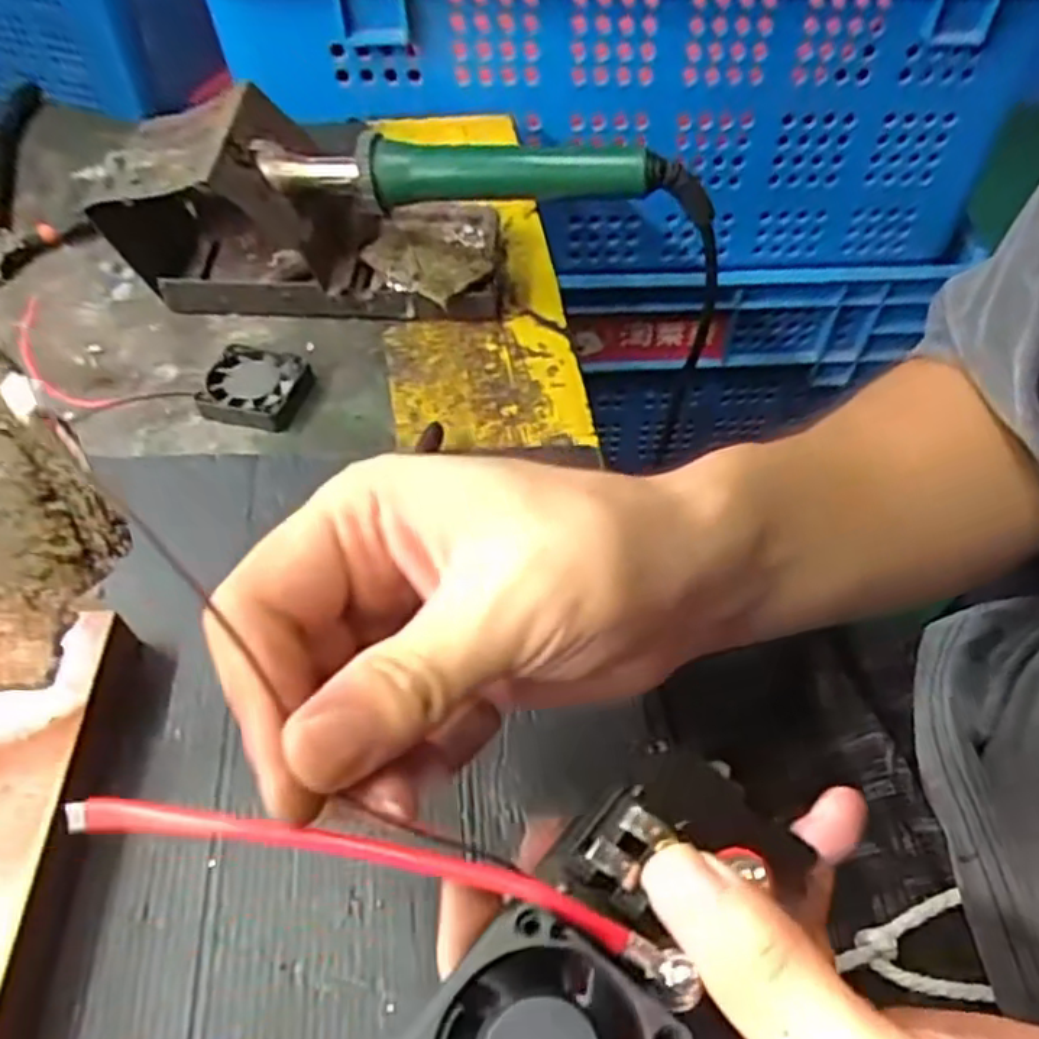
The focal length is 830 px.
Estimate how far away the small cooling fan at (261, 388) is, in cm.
38.0
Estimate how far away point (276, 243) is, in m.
0.363
